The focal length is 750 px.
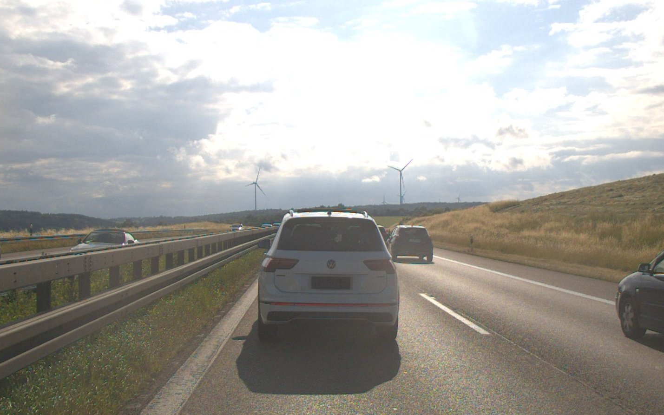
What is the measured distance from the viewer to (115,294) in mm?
8875

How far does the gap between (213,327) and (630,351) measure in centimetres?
565

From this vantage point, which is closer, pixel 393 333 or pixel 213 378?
pixel 213 378

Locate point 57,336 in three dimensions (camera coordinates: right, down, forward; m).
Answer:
(-2.33, 1.04, 6.33)

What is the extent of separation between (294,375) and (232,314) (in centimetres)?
493

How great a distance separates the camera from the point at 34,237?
44.2 m

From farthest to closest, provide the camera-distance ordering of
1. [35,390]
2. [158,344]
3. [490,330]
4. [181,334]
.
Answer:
[490,330]
[181,334]
[158,344]
[35,390]

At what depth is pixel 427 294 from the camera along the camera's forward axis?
53.1ft

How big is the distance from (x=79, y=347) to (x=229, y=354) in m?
1.94

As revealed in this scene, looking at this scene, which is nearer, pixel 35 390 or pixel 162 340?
pixel 35 390

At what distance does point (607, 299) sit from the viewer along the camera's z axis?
16355 millimetres

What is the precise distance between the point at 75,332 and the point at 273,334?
3148 mm

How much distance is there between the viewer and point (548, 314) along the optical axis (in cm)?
1301

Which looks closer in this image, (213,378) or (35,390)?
(35,390)

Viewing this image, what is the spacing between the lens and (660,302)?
9.78 m

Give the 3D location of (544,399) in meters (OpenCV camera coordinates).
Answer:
(1.89, 1.63, 6.65)

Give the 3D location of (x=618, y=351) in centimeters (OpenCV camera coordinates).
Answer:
(358, 171, 937)

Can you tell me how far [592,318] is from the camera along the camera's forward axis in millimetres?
12650

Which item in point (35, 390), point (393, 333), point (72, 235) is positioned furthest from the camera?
point (72, 235)

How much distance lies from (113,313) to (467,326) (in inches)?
219

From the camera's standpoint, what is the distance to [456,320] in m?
12.1

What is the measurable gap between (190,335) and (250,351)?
1.34 meters

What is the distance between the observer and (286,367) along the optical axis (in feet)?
26.0
